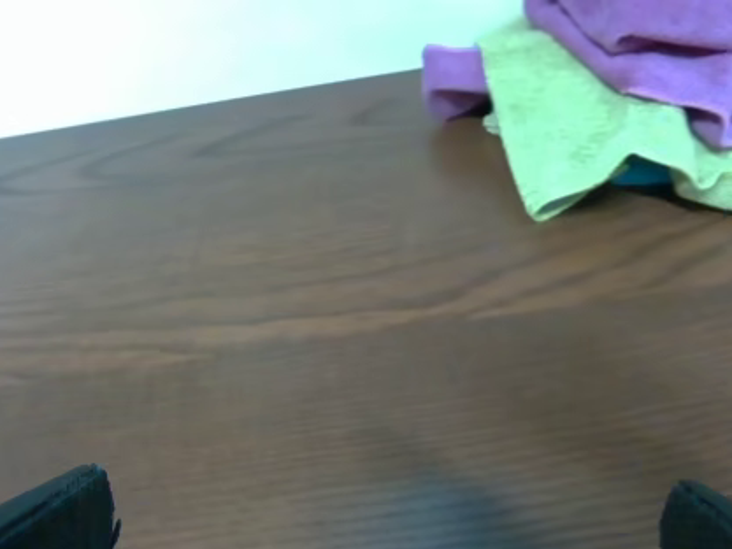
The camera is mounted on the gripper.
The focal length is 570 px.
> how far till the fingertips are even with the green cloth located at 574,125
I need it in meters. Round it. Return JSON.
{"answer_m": 0.30}
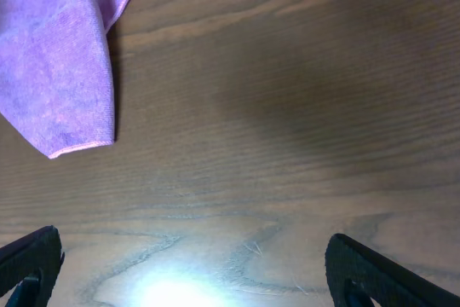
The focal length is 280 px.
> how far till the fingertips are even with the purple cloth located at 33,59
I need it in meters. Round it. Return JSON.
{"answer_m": 0.23}
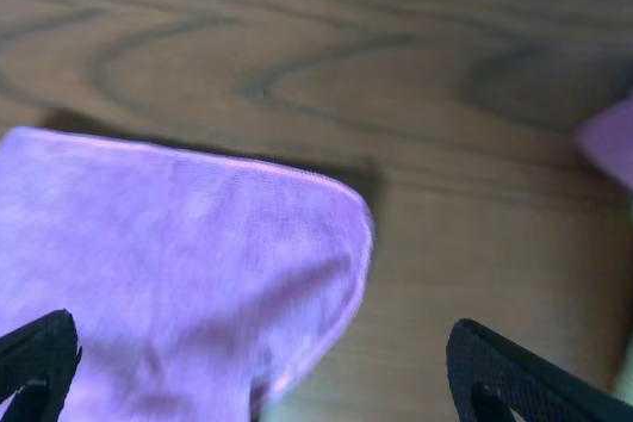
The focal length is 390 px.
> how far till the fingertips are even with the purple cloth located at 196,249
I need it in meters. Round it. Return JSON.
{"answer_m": 0.14}
